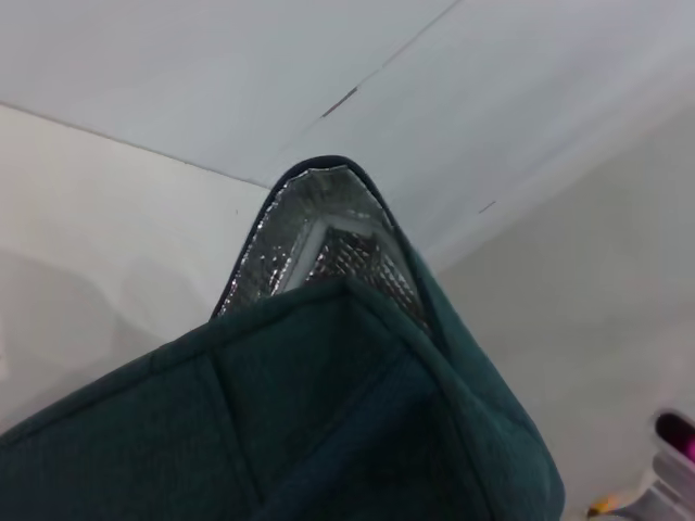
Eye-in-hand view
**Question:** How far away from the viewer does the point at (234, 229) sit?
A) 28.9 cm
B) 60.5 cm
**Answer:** B

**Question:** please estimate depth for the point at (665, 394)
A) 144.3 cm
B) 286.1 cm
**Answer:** A

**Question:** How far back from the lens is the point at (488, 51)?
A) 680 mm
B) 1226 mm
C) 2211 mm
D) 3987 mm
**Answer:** A

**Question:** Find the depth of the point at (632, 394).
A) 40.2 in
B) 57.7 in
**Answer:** B

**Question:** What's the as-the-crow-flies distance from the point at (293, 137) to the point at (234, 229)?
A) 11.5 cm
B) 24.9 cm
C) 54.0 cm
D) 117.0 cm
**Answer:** A

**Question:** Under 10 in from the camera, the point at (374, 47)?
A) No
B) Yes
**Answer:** A

